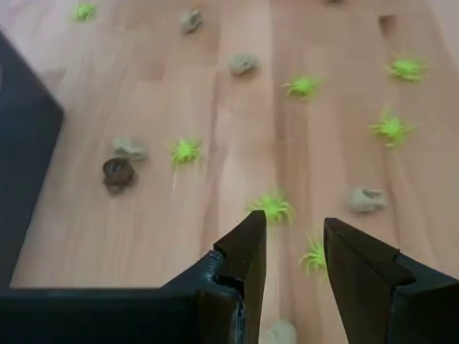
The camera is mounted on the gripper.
**Of the right or left border of the picture, which does the dark brown trinket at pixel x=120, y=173 sit away from?**
right

**Suppose the camera faces due south. Is the dark brown trinket on the east or west side of the green spider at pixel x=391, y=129?**
east

**If the green spider were pushed to the right in the image, would it end up nearer the photo's centre?**
no

